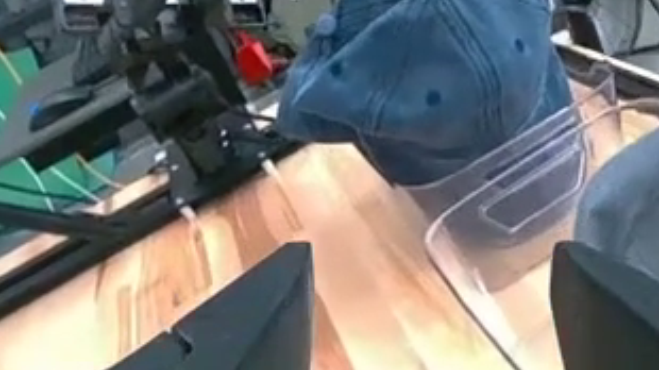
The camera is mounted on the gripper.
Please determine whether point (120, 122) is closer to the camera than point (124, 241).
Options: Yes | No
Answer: No
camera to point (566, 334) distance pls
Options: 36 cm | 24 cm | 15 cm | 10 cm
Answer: 10 cm
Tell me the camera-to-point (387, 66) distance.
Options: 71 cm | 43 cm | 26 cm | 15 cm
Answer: 43 cm
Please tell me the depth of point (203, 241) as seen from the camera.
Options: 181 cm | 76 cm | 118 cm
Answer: 76 cm
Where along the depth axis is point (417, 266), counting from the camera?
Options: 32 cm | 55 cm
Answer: 55 cm
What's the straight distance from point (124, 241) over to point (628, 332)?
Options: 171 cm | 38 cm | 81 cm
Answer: 81 cm
